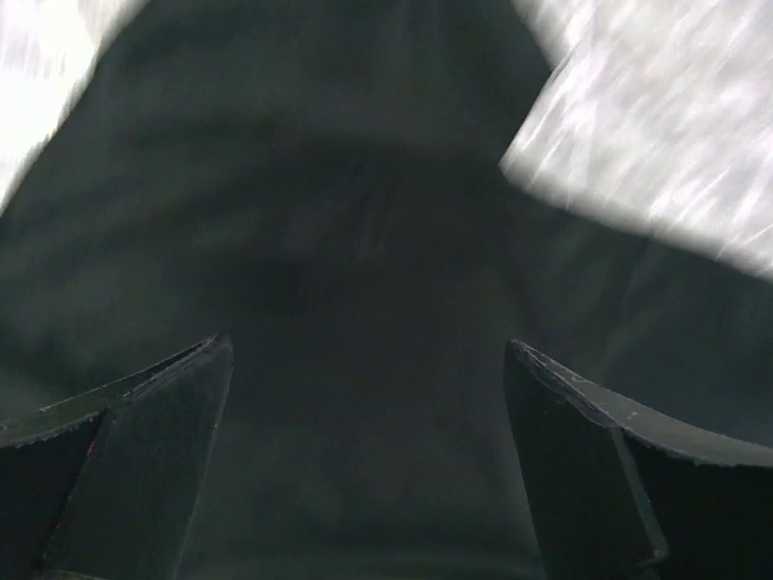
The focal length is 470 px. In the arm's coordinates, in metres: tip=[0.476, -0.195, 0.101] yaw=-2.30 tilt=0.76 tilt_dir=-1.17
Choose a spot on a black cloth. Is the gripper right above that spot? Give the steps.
Black cloth: at (269, 172)
Going straight down, the gripper lands at: (309, 296)
Error right in the picture ≈ -0.017 m
Error up in the picture ≈ 0.056 m
Picture right, in the arm's axes = (cos(yaw), sin(yaw)) = (cos(-2.30), sin(-2.30)) = (-0.666, -0.746)
Picture up, in the arm's axes = (-sin(yaw), cos(yaw)) = (0.746, -0.666)
Move = error right × picture right + error up × picture up = -0.017 × (-0.666, -0.746) + 0.056 × (0.746, -0.666) = (0.053, -0.025) m
Target = tip + move = (0.476, -0.195) + (0.053, -0.025) = (0.529, -0.220) m
Length of the move = √(0.053² + (-0.025)²) = 0.059 m
Lined up (within 0.02 m)? 0.059 ≥ 0.02, so no
